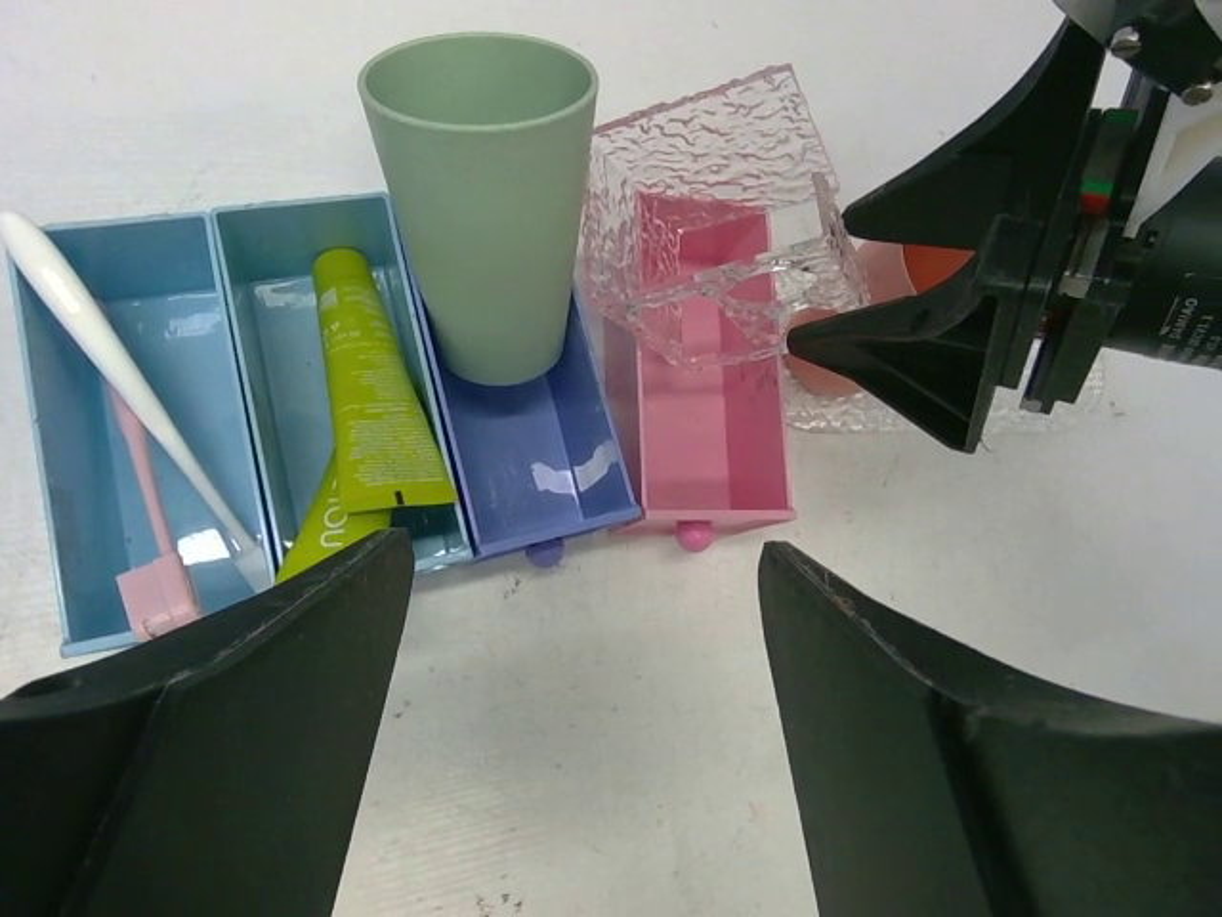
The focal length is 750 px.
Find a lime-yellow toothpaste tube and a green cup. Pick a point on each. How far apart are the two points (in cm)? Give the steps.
Lime-yellow toothpaste tube: at (388, 457), depth ≈ 30.4 cm
Green cup: at (499, 211), depth ≈ 27.1 cm
Gap across the image ≈ 10.2 cm
Depth gap = 30.4 - 27.1 = 3.3 cm
Straight-line distance = sqrt(gap across the image^2 + depth gap^2) = sqrt(10.2^2 + 3.3^2) = 10.7 cm
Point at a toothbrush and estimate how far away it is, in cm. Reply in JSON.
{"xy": [35, 256], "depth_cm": 28.2}
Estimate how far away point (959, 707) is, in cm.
6.8
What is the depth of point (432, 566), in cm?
30.2
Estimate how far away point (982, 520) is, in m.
0.478
